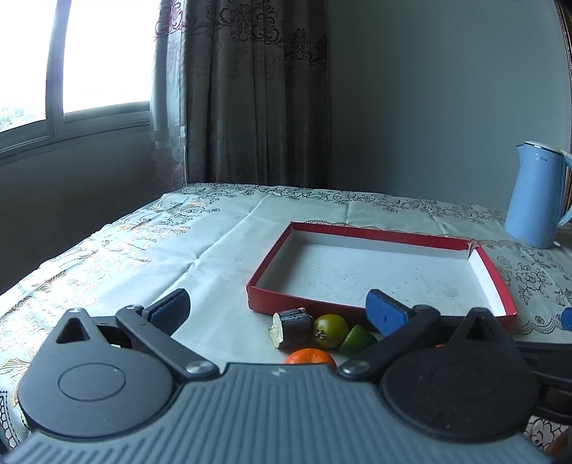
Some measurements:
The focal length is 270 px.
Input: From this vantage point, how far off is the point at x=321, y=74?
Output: 1.225 m
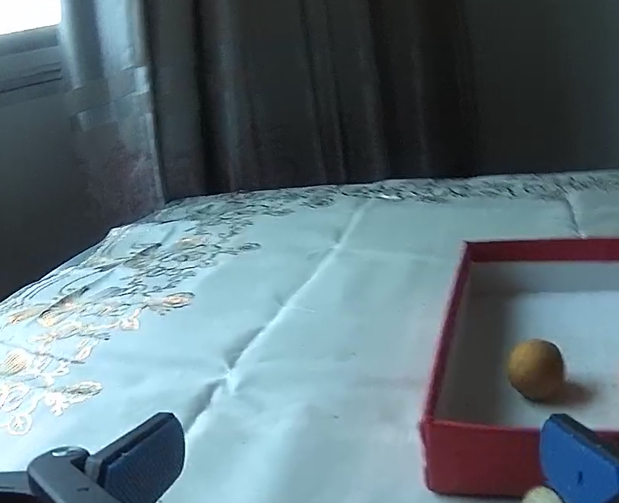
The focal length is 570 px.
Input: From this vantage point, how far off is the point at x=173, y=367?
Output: 0.315 m
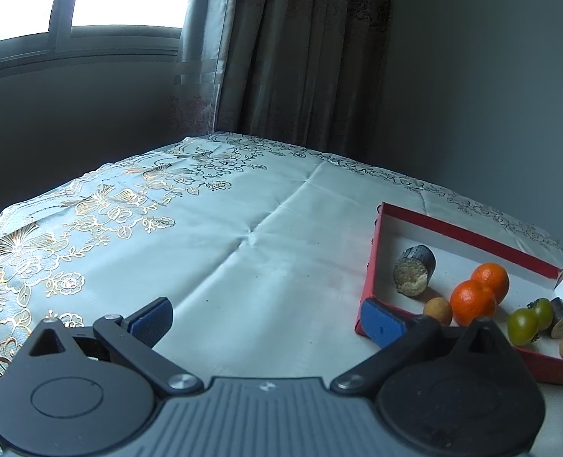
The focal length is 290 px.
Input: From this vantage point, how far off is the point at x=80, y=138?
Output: 0.600 m
